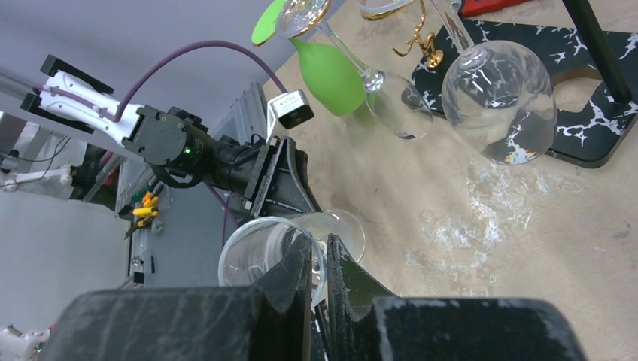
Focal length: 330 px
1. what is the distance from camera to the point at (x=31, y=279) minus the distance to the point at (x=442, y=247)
About 179.2 cm further away.
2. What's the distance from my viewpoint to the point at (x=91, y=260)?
Looks like 250.2 cm.
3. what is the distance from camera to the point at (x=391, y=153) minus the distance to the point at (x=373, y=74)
13.5 cm more distance.
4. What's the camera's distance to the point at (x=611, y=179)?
It's roughly 31.1 cm from the lens.
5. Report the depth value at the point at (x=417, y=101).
That's 37.8 cm.
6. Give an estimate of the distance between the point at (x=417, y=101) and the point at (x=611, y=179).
20.3 cm
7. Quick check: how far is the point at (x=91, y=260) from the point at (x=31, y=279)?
Just about 36.6 cm.
